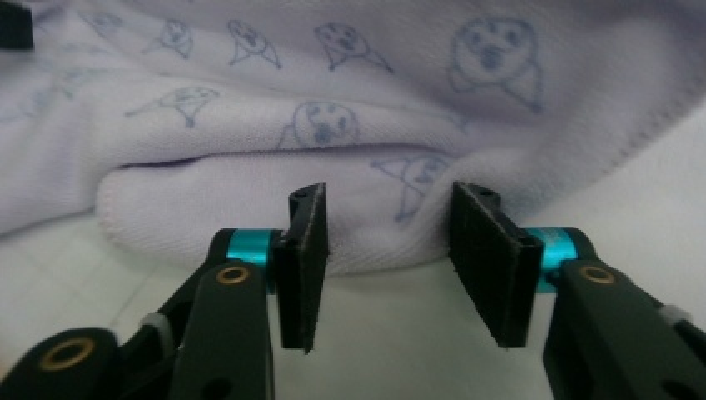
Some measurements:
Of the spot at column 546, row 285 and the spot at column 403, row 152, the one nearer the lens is the spot at column 546, row 285.
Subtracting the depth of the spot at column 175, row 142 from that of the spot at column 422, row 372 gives -3.1 centimetres.
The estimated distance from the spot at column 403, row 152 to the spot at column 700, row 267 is 8.6 centimetres.
